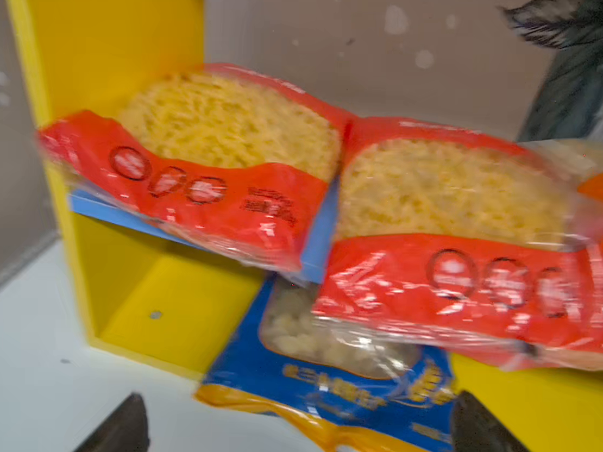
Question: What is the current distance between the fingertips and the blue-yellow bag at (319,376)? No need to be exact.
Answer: 17 cm.

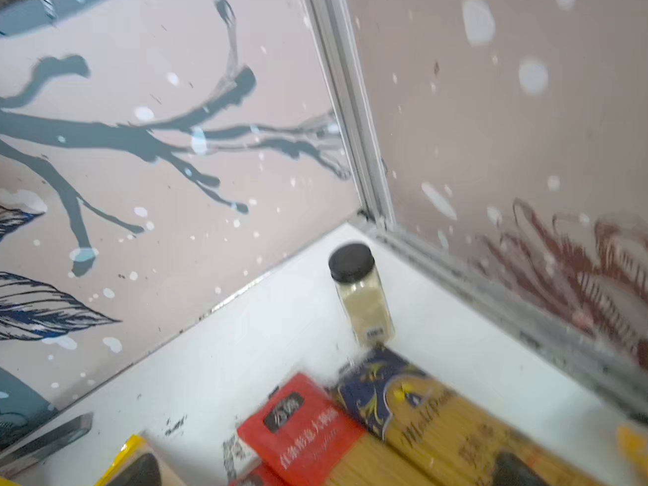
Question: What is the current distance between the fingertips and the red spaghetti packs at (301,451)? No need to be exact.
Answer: 20 cm.

